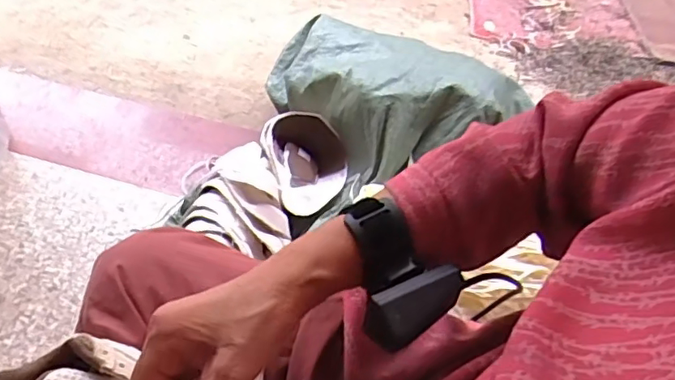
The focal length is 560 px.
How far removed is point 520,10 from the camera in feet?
6.701

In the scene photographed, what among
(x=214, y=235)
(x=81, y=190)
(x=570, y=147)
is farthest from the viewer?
(x=81, y=190)

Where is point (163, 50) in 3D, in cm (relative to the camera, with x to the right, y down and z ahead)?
(-46.2, -36.9, 143.4)

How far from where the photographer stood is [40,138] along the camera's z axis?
111.8 cm

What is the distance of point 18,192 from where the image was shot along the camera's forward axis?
102.1 centimetres

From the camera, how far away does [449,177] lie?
38.0 centimetres

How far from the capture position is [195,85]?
4.422 ft

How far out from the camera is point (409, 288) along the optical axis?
359 mm

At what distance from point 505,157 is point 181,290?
10.00 inches

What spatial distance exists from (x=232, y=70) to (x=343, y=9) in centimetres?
58.6

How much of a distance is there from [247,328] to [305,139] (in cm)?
73.5

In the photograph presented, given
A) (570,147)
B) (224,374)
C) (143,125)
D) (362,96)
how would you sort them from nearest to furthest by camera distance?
(224,374) → (570,147) → (362,96) → (143,125)

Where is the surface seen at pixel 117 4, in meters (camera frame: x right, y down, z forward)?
(-0.667, -0.563, 1.629)

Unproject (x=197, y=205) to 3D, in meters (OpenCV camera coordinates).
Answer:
(-0.223, 0.024, 0.876)

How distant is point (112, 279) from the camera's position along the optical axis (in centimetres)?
43.3

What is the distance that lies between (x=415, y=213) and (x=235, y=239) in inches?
19.60

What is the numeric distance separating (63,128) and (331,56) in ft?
1.915

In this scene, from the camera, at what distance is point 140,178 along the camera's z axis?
1.071 m

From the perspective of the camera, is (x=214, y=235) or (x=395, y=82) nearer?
(x=214, y=235)

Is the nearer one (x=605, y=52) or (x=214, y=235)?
(x=214, y=235)

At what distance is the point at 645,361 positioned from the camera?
9.69 inches

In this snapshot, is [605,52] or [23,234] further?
[605,52]

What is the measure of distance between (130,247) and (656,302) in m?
0.365
